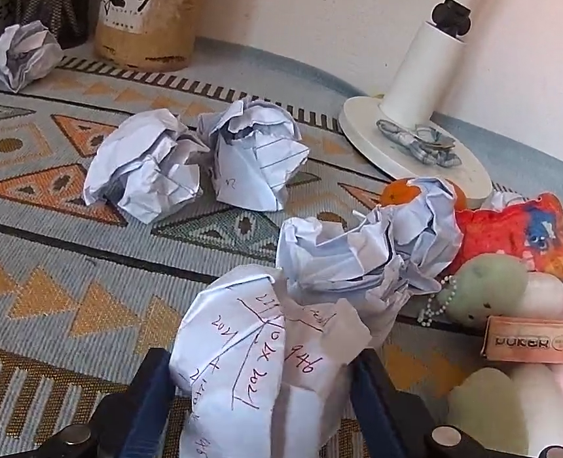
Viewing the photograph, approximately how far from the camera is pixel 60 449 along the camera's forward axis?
0.063 m

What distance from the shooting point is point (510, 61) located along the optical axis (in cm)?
39.2

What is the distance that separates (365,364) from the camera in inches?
4.13

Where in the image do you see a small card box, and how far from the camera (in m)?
[542, 341], 0.152 m

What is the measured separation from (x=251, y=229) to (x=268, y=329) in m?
0.116

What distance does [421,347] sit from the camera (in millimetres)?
188

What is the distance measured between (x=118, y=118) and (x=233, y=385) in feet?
0.722

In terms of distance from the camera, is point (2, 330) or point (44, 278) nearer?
point (2, 330)

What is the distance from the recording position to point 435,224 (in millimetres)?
181

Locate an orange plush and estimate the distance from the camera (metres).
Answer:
[519, 229], 0.213 metres

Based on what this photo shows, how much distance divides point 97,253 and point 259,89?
0.246 metres

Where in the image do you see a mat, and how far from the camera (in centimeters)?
(84, 251), 16.4 centimeters

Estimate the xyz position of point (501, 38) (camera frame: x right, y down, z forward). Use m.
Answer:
(0.254, -0.220, 0.376)

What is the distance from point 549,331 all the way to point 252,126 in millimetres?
177

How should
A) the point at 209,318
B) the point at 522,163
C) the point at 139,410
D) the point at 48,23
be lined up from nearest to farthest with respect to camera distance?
the point at 139,410, the point at 209,318, the point at 48,23, the point at 522,163

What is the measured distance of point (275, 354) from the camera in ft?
0.310

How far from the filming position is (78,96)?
0.259 metres

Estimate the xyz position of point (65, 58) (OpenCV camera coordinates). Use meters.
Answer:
(-0.191, -0.157, 0.303)

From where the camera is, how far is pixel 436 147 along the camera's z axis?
317 mm

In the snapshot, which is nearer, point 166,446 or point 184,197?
point 166,446
